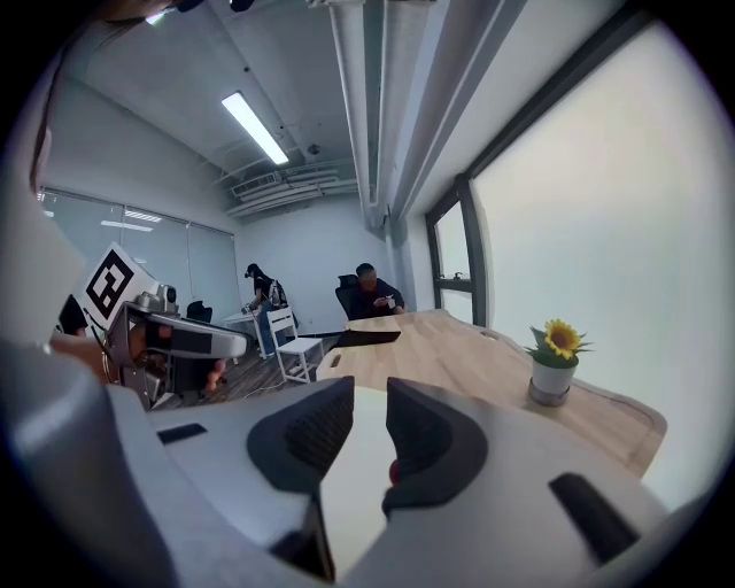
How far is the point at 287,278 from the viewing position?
10.662ft

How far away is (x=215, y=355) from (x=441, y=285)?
214.2 cm

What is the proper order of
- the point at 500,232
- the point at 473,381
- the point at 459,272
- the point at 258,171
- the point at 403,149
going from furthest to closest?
the point at 258,171 → the point at 459,272 → the point at 403,149 → the point at 500,232 → the point at 473,381

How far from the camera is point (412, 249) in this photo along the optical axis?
2137mm

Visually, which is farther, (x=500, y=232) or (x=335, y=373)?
(x=500, y=232)

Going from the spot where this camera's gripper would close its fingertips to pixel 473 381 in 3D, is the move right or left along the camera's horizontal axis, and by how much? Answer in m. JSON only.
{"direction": "right", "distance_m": 0.289}

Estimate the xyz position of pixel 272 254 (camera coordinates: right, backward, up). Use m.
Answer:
(-2.003, -3.207, 0.784)

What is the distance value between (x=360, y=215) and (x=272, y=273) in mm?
2092

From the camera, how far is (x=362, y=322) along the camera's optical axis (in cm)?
131.0

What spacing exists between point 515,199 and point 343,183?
8.697 ft

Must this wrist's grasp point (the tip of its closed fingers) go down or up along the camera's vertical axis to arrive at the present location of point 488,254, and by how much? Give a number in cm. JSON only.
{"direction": "up", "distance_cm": 33.9}

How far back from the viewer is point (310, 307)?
130.49 inches

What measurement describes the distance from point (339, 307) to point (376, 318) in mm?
2083

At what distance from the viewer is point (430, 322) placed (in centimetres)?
105.1

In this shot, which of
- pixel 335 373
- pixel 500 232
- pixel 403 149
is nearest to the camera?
pixel 335 373

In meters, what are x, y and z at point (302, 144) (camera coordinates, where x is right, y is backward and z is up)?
(-1.074, -2.112, 2.319)

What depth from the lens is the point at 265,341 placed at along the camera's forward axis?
101.30 inches

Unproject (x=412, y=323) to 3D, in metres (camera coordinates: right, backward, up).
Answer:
(0.263, -1.086, -0.194)

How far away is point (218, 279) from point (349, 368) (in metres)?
3.367

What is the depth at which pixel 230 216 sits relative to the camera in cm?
283.0

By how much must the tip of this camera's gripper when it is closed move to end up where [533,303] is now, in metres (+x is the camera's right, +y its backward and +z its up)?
(0.925, -0.670, -0.008)

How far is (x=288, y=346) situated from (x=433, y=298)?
1.871 m

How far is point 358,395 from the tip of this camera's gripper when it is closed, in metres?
0.330

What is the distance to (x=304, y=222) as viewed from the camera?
3.174 meters

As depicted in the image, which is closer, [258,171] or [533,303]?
[533,303]

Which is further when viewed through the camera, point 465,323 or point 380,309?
point 380,309

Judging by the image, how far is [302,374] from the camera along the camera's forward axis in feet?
6.465
